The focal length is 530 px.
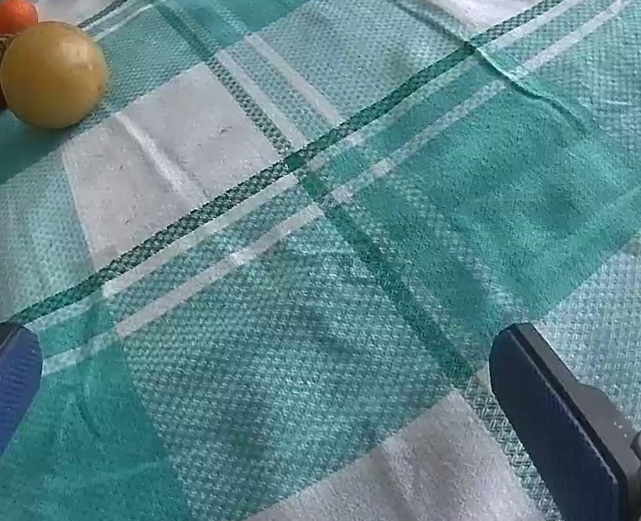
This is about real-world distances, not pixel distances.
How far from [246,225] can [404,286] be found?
0.183ft

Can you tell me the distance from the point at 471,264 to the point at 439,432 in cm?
4.8

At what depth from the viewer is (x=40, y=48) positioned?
0.608ft

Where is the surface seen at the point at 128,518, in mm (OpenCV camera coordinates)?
(-50, 74, 129)

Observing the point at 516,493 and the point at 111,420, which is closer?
the point at 516,493

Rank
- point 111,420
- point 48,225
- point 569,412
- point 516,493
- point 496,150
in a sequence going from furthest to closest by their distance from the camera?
point 48,225 > point 496,150 > point 111,420 > point 516,493 > point 569,412

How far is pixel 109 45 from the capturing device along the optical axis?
9.62 inches

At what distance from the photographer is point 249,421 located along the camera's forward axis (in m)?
0.138

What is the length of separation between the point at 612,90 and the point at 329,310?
129 millimetres

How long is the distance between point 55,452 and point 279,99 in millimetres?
149

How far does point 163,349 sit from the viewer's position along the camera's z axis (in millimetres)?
154

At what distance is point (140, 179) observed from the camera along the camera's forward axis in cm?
19.1

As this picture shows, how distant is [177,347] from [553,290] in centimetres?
10.9

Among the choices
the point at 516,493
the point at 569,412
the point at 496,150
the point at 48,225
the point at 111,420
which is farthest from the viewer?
the point at 48,225

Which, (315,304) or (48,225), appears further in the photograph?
(48,225)

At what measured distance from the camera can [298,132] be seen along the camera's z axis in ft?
0.614

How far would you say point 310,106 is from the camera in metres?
0.192

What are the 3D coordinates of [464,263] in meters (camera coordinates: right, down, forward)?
(0.041, 0.002, 0.149)

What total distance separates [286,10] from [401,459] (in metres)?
0.197

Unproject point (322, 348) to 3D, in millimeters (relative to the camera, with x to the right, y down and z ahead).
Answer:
(1, 24, 146)

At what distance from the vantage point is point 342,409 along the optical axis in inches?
5.38

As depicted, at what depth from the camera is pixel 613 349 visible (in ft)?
0.420

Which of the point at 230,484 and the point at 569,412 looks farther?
the point at 230,484
